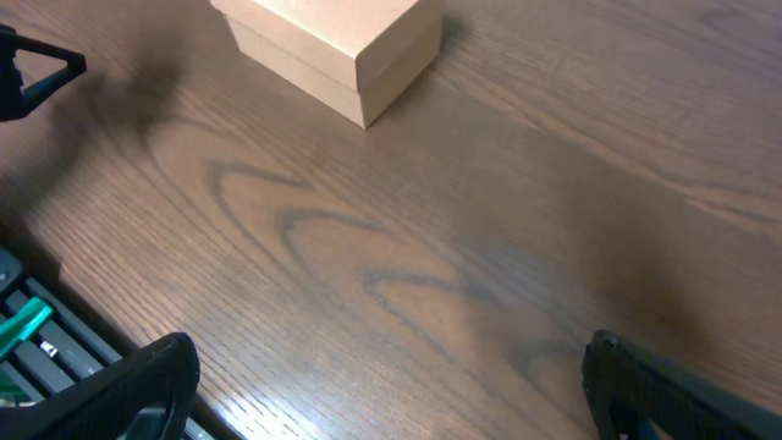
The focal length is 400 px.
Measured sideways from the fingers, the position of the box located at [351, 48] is 3 cm to the left.
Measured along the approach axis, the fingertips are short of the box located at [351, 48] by 28 cm.
